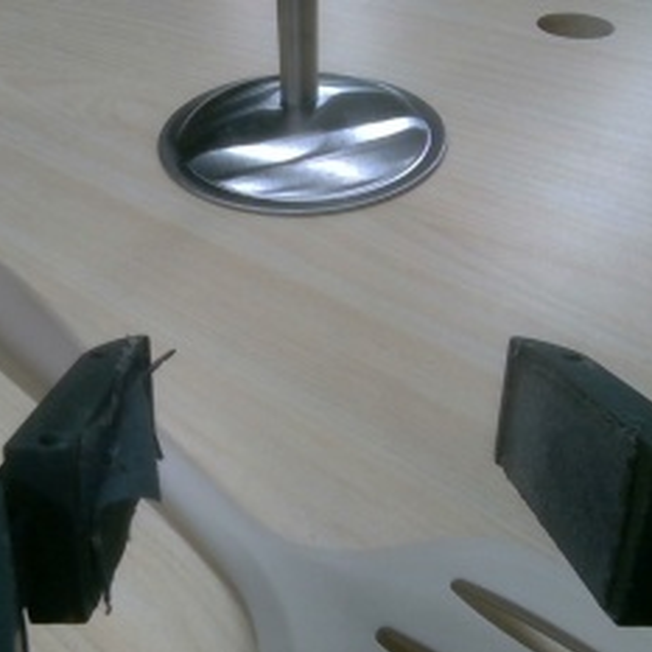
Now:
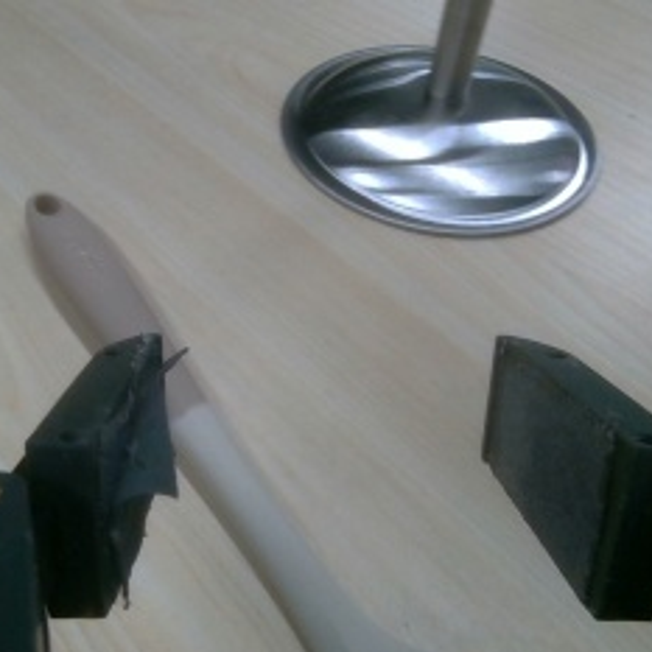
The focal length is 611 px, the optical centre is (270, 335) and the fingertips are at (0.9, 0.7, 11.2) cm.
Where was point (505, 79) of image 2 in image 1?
[355, 86]
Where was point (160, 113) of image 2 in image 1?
[46, 160]
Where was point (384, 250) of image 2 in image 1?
[266, 236]
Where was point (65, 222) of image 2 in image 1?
out of view
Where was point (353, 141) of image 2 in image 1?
[227, 154]
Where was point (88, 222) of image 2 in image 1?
out of view
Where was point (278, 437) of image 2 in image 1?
[204, 421]
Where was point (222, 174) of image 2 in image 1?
[109, 200]
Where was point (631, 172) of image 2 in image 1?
[477, 141]
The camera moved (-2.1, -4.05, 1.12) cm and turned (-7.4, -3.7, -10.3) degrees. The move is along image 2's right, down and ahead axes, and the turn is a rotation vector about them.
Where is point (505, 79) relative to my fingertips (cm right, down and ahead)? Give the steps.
Match in image 1: (355, 86)
Lens distortion: small
With the camera's turn undone = (355, 86) rotated by (7.4, 3.7, 10.3) degrees = (456, 9)
Shift in y = 9 - 79 = -70 px
Pixels from centre = 9 - 335 = -326 px
Depth = (focal length * move down - pixels from centre * move ahead) / shift = (611 * (-4.05) - (-326) * 1.12) / (-70) = (-2474.55 - (-365.12)) / (-70) = -2109.43 / (-70) = 30.1 cm
Right of the camera = (x - centre x) * depth / focal length = (505 - 270) * 30.1 / 611 = 11.6 cm
Down from the camera = (y - centre y) * depth / focal length = (79 - 335) * 30.1 / 611 = -12.6 cm
From the fingertips = (right, down, depth) - fingertips = (11.6, -12.6, 30.1) - (0.9, 0.7, 11.2) = (10.7, -13.3, 18.9) cm
Between the fingers? no
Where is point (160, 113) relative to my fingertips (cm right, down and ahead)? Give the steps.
Match in image 1: (46, 160)
Lens distortion: small
With the camera's turn undone = (46, 160) rotated by (7.4, 3.7, 10.3) degrees = (122, 40)
Shift in y = 40 - 113 = -73 px
Pixels from centre = 40 - 335 = -295 px
Depth = (focal length * move down - pixels from centre * move ahead) / shift = (611 * (-4.05) - (-295) * 1.12) / (-73) = (-2474.55 - (-330.4)) / (-73) = -2144.15 / (-73) = 29.4 cm
Right of the camera = (x - centre x) * depth / focal length = (160 - 270) * 29.4 / 611 = -5.3 cm
Down from the camera = (y - centre y) * depth / focal length = (113 - 335) * 29.4 / 611 = -10.7 cm
From the fingertips = (right, down, depth) - fingertips = (-5.3, -10.7, 29.4) - (0.9, 0.7, 11.2) = (-6.2, -11.4, 18.2) cm
Between the fingers? no
